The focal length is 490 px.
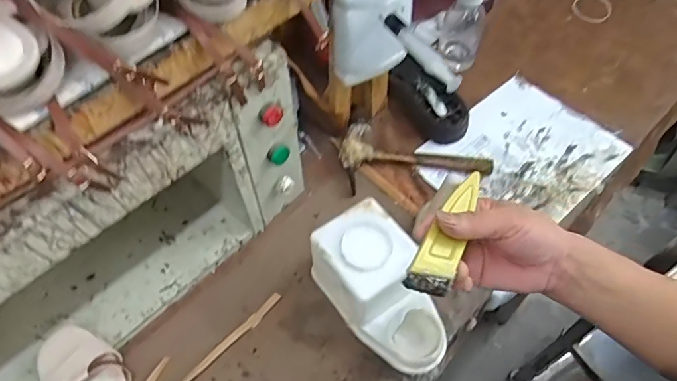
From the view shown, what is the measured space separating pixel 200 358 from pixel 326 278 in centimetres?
19.5

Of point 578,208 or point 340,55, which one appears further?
point 578,208

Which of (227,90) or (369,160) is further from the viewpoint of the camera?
(369,160)

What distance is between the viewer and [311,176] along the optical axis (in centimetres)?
76.9

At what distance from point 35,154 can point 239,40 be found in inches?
8.82

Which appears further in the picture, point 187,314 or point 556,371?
point 556,371

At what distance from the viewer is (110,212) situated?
482 millimetres

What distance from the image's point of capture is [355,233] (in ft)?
1.957

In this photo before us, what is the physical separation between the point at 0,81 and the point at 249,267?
0.406m

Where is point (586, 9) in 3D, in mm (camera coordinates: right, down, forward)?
(516, -376, 1017)

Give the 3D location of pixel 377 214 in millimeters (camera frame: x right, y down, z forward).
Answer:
(49, 30, 617)

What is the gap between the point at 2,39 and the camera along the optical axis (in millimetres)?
384

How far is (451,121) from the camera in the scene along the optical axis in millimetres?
799

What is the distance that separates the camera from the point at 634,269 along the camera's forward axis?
415 mm

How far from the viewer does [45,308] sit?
0.661 m

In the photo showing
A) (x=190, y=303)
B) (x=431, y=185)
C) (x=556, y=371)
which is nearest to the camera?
(x=190, y=303)

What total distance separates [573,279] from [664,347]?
9.3 centimetres

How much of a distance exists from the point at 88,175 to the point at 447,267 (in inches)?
12.24

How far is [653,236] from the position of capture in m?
1.506

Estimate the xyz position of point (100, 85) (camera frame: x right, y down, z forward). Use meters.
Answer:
(-0.210, -0.092, 0.432)

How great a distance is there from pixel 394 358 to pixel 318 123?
1.335 feet

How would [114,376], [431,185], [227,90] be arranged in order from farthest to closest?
[431,185] → [114,376] → [227,90]

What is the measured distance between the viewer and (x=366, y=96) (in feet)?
2.641
